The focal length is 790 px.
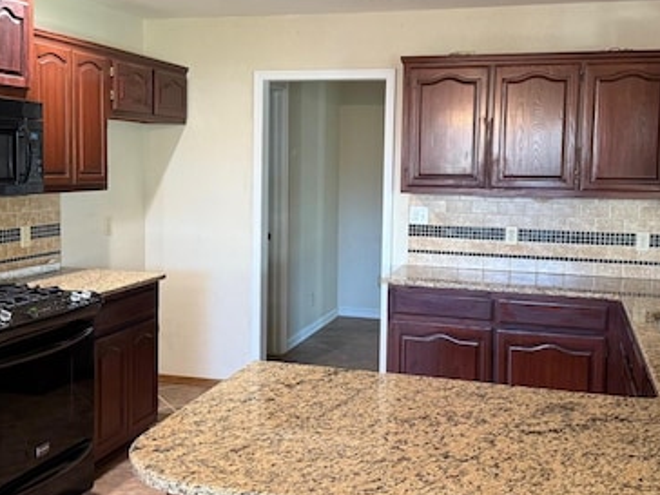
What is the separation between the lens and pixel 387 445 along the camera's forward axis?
1.75 meters

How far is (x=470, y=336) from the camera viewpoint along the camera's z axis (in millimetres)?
4139

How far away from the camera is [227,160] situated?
17.0 feet

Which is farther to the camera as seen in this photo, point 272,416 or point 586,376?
point 586,376

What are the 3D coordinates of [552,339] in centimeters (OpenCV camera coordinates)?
(113, 47, 401)

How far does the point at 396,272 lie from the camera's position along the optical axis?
14.9 ft

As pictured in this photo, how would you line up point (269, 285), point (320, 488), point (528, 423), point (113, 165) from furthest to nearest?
1. point (269, 285)
2. point (113, 165)
3. point (528, 423)
4. point (320, 488)

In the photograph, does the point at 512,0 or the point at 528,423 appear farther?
the point at 512,0

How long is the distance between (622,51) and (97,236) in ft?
10.4

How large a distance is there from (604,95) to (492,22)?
855 millimetres

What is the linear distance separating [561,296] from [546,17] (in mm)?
1646

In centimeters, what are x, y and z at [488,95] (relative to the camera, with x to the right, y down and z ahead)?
(86, -82, 425)

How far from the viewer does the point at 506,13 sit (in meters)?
4.55

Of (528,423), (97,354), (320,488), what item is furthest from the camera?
(97,354)

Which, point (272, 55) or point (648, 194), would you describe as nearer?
point (648, 194)

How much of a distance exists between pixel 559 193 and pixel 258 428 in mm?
2850

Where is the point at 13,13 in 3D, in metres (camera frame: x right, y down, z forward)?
(-1.32, -0.98, 3.27)

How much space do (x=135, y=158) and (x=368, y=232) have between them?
3.14 m

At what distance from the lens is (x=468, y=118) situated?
4.30m

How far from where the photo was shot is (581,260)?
452 centimetres

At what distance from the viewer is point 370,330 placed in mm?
7336

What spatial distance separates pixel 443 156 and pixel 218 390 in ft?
8.44

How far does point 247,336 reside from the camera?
529cm
